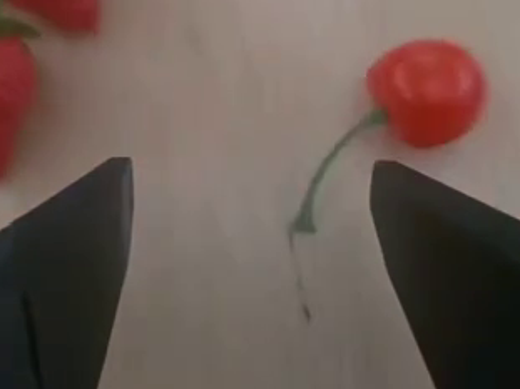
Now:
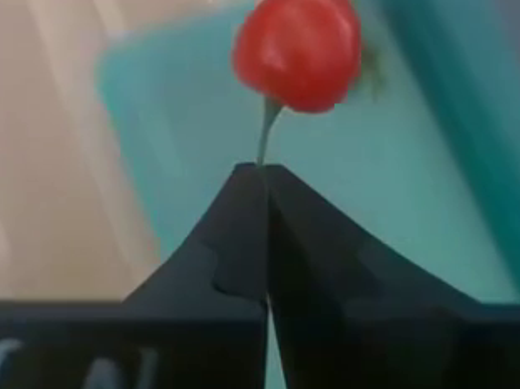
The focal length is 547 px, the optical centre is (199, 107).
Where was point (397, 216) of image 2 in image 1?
out of view
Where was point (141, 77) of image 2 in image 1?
out of view
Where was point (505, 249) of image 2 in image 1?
out of view
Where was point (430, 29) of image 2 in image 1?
out of view
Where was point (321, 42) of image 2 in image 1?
moved
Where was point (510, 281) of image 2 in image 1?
out of view
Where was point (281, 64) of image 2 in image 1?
moved
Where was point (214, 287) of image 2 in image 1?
on the gripper
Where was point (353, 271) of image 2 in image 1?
on the gripper
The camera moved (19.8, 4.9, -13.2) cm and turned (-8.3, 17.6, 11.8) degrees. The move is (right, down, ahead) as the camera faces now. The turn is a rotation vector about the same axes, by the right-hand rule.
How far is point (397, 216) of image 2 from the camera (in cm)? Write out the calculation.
In image 1: out of view, so can't triangulate
Depth by eye ~ 29.9 cm
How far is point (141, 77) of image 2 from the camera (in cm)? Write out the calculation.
In image 1: out of view, so can't triangulate
Depth by eye ~ 27.1 cm
